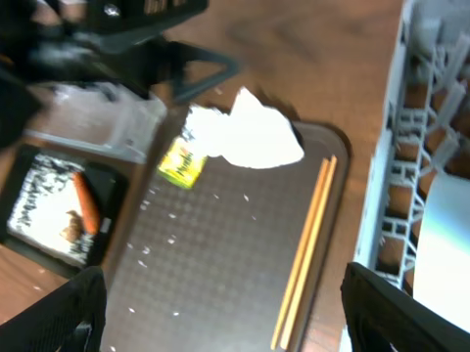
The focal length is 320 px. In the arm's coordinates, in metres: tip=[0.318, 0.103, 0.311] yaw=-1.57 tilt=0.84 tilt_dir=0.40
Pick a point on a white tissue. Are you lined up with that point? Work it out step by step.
White tissue: at (248, 136)
Where the gripper would land if it went straight down: (330, 285)
Offset right in the picture ≈ -0.087 m
Offset up in the picture ≈ 0.194 m
Picture right, in the arm's axes = (cos(yaw), sin(yaw)) = (cos(-1.57), sin(-1.57)) = (0.001, -1.000)
Picture up, in the arm's axes = (-sin(yaw), cos(yaw)) = (1.000, 0.001)
Move = offset right * picture right + offset up * picture up = -0.087 * (0.001, -1.000) + 0.194 * (1.000, 0.001) = (0.194, 0.087) m
New position = tip + move = (0.318, 0.103) + (0.194, 0.087) = (0.512, 0.190) m
Length of the move = sqrt(0.194^2 + 0.087^2) = 0.213 m
Lined up (within 0.02 m)? 0.213 >= 0.02, so no
